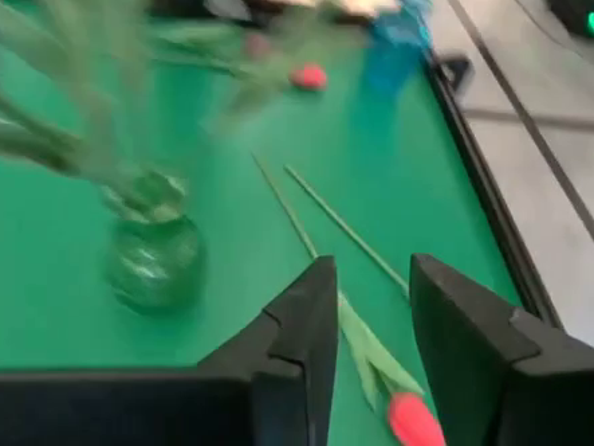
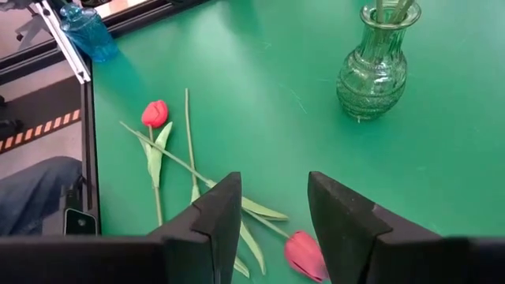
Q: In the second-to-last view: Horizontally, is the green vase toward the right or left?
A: Left.
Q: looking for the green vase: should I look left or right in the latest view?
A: Right.
